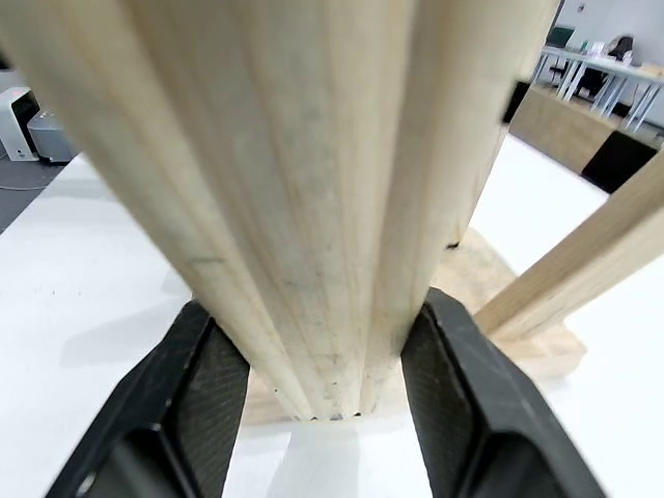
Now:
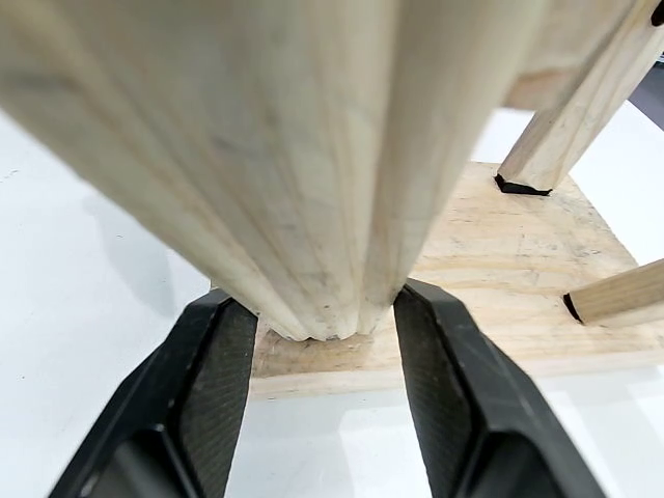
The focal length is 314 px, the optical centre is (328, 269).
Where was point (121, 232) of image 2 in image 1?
[171, 314]
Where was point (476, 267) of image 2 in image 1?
hidden
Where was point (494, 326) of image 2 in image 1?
hidden
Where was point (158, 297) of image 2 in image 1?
hidden
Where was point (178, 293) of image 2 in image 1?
hidden
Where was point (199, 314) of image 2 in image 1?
on the gripper
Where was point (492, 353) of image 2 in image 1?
on the gripper
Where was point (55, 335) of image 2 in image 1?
hidden
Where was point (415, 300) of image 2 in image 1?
on the gripper
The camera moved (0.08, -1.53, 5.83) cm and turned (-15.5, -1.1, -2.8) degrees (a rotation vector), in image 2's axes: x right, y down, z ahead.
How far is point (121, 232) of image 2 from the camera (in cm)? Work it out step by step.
Same point in image 1: (171, 314)
Lens distortion: small
With the camera's turn undone = (171, 314) rotated by (15.5, 1.1, 2.8) degrees = (178, 221)
Parallax in x = 178 - 121 = 57 px
Pixels from centre = 178 - 328 = -150 px
Depth = (focal length × move right - pixels from centre × move ahead) / parallax = (314 × 0.08 - (-150) × 5.83) / 57 = (25.12 - (-874.5)) / 57 = 899.62 / 57 = 15.8 cm
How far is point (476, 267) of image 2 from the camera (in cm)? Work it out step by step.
Same point in image 1: hidden, so can't triangulate
Depth ≈ 14.5 cm
